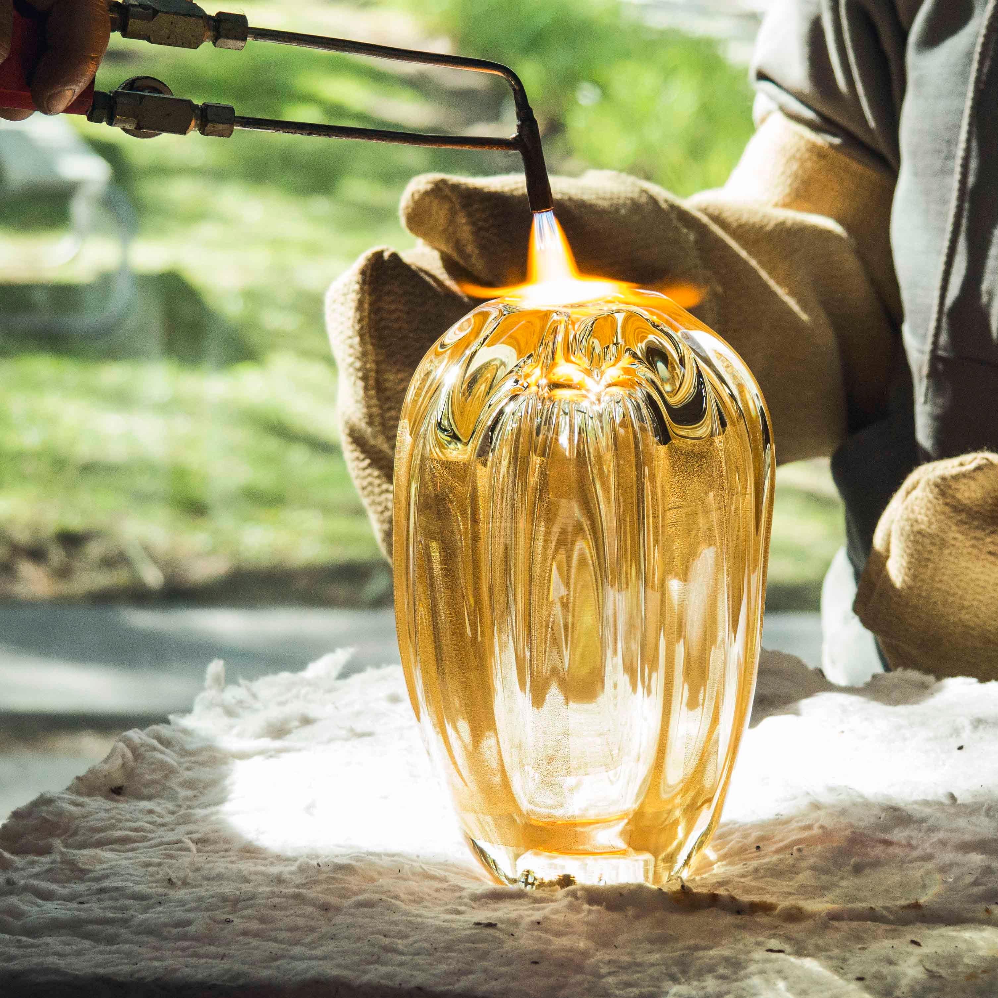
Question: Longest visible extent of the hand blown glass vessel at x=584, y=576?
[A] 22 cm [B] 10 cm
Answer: A

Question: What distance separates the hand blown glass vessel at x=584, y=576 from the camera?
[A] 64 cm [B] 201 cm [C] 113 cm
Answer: A

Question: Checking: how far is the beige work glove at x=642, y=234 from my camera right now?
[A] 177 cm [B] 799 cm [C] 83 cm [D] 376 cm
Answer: C

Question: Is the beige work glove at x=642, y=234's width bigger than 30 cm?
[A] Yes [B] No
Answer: B

